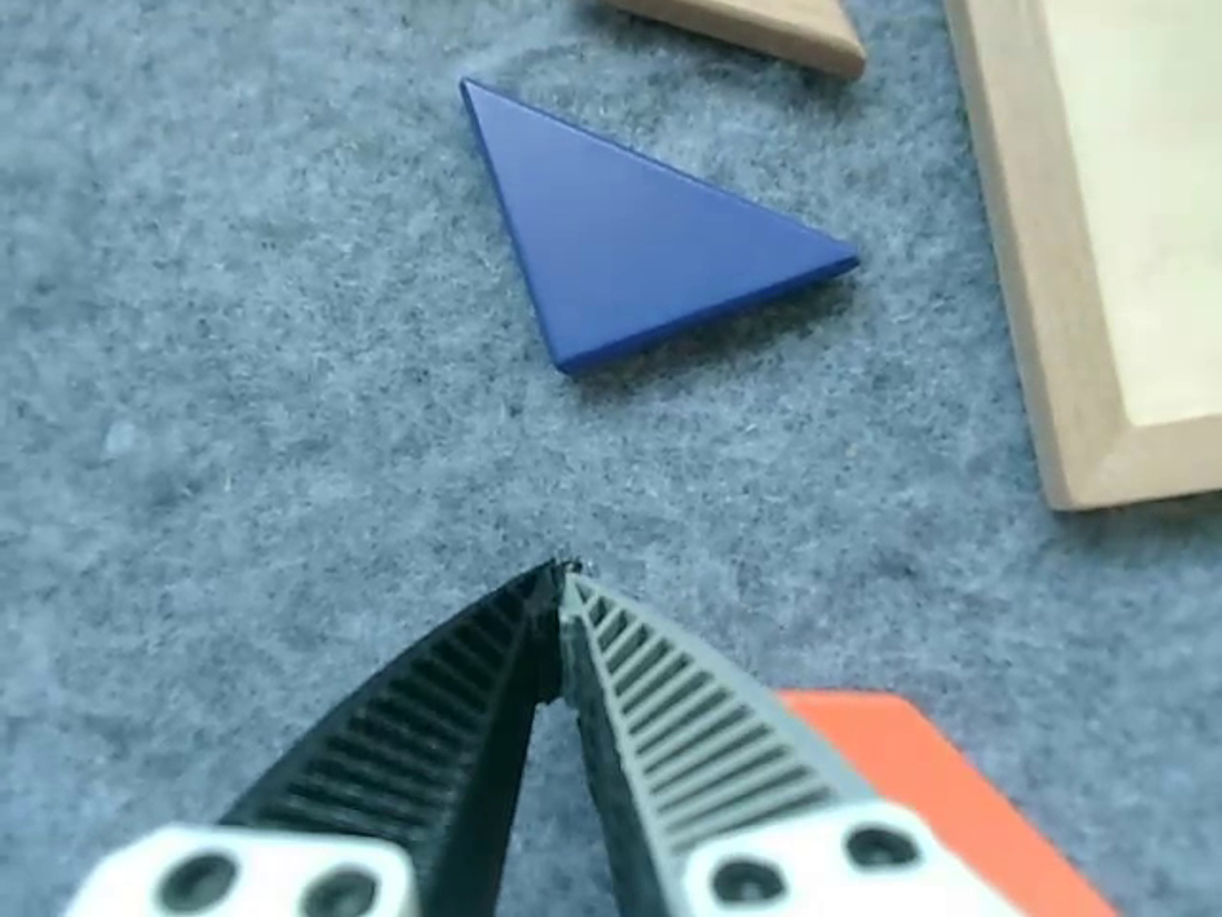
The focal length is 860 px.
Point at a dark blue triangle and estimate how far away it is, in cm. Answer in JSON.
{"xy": [631, 237], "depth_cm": 12.5}
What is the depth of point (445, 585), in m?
0.14
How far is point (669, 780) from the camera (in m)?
0.08
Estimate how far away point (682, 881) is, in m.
0.07
